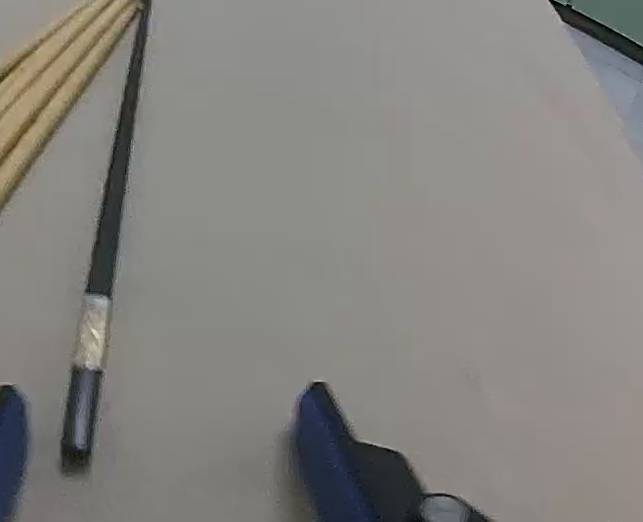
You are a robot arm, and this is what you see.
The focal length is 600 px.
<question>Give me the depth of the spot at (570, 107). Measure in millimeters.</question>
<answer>Depth: 279 millimeters.</answer>
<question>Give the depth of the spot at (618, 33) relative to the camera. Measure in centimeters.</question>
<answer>Depth: 190.0 centimeters.</answer>
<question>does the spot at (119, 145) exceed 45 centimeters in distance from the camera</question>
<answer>no</answer>
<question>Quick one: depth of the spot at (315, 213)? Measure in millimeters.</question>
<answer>About 183 millimeters.</answer>
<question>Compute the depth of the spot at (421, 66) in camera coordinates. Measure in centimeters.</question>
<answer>The spot at (421, 66) sits about 27.2 centimeters away.</answer>
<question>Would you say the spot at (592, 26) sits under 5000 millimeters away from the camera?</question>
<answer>yes</answer>
